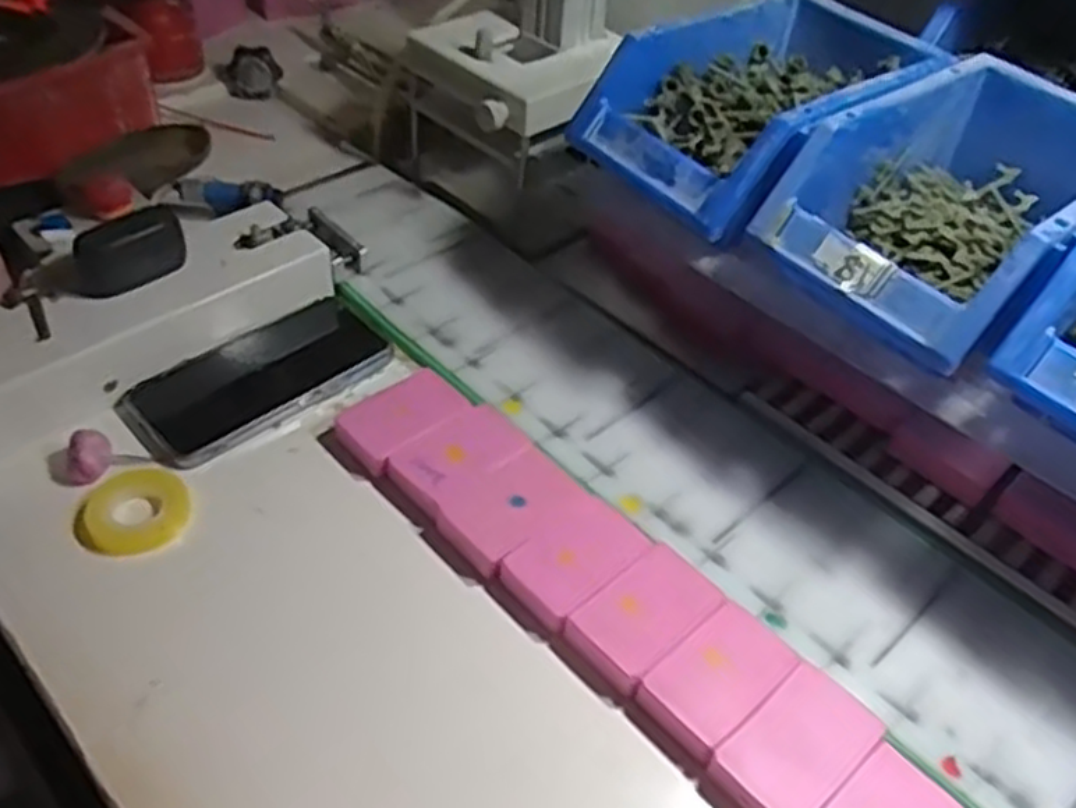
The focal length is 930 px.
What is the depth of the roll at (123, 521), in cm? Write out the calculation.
Opposite edges: (77, 512), (191, 512)
Real size ~ 5.9 cm
Apparent size = 191 - 77 = 114 px
Depth = focal length * real size / apparent size = 930 * 5.9 / 114 = 48.1 cm
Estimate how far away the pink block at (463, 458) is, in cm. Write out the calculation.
Opposite edges: (404, 493), (508, 420)
Real size ~ 7.0 cm
Apparent size = sqrt((508 - 404)**2 + (493 - 420)**2) = 127 px
Depth = focal length * real size / apparent size = 930 * 7.0 / 127 = 51.3 cm
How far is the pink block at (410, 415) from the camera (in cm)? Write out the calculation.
Opposite edges: (349, 452), (445, 380)
Real size ~ 6.7 cm
Apparent size = sqrt((445 - 349)**2 + (452 - 380)**2) = 120 px
Depth = focal length * real size / apparent size = 930 * 6.7 / 120 = 51.9 cm
